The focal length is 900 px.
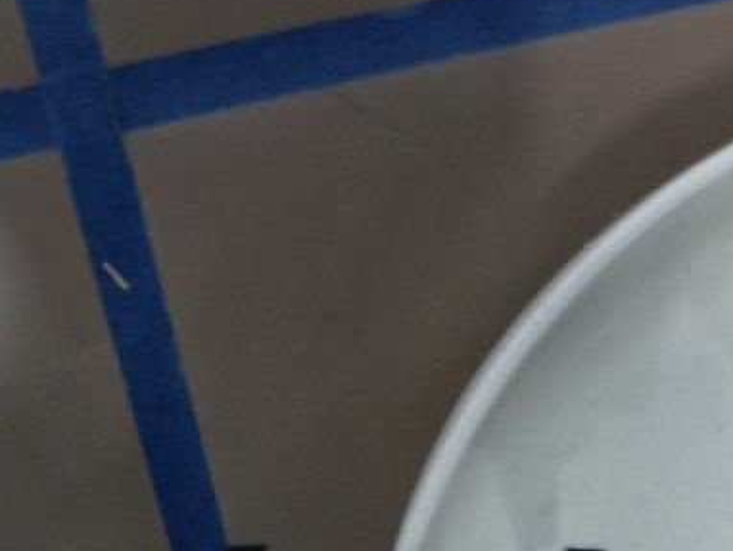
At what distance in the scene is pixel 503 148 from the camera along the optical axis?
0.167 meters

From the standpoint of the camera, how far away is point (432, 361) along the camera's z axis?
0.173 meters

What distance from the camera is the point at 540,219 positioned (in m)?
0.172

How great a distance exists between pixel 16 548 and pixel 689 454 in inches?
5.25

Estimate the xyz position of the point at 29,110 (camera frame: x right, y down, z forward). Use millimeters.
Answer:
(-54, -26, 143)

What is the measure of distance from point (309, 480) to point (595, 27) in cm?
10.0

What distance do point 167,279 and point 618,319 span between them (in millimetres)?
85

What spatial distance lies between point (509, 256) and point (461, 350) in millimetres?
20

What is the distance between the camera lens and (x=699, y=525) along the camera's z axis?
19.1 cm

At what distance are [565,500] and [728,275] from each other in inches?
2.15

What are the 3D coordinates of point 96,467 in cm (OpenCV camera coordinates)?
(-4.9, 3.5, 16.0)

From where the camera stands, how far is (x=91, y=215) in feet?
0.490

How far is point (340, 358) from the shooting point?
0.551 ft

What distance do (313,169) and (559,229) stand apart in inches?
1.96

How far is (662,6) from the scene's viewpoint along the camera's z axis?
0.168 metres

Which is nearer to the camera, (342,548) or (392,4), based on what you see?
(392,4)

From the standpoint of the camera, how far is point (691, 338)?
0.179 metres

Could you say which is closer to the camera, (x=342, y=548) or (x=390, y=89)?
(x=390, y=89)

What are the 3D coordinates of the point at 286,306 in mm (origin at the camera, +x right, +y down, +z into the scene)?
(-14, 6, 163)

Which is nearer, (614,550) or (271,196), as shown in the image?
(271,196)

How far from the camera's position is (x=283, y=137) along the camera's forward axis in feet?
0.509
